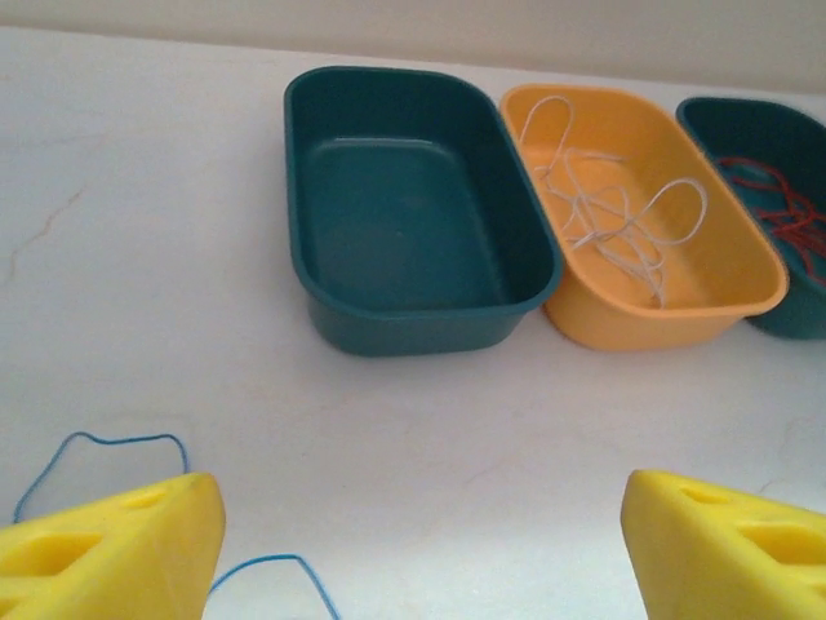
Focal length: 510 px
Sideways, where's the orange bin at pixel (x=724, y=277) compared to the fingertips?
right: 23.2 cm
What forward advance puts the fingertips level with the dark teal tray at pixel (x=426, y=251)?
about 29.5 cm
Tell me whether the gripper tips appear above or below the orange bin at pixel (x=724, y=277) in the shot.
below
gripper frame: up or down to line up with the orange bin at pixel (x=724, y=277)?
down
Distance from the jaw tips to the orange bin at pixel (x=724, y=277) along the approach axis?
about 28.8 cm
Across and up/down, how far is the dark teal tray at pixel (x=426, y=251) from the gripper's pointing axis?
right: 0.6 cm, down: 5.5 cm
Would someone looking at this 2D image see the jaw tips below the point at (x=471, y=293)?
yes
